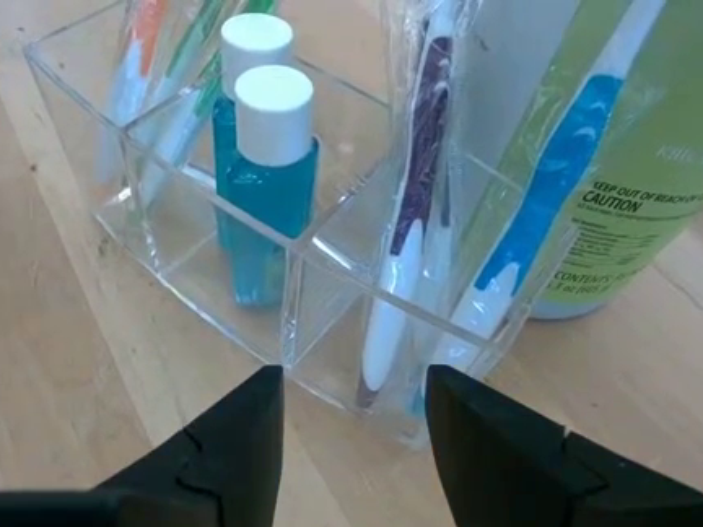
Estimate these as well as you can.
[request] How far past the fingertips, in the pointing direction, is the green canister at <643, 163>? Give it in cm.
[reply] About 5.9 centimeters
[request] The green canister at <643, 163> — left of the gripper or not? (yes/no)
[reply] No
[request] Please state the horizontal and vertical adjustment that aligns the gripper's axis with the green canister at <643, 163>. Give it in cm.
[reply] 8.8 centimeters to the right / 3.8 centimeters up
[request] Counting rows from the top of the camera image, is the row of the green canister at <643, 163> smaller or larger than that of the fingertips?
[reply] Smaller
